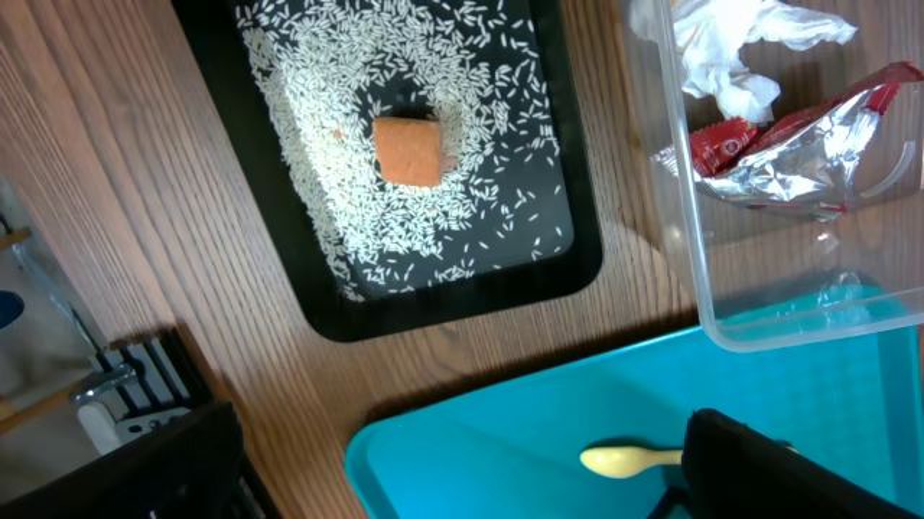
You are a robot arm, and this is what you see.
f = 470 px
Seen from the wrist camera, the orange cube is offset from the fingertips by 3.2 cm left.
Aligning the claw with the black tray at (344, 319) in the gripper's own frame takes 8.0 cm left and 10.2 cm down.
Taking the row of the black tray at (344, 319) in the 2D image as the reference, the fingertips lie below it.
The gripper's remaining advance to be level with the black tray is 19.6 cm.
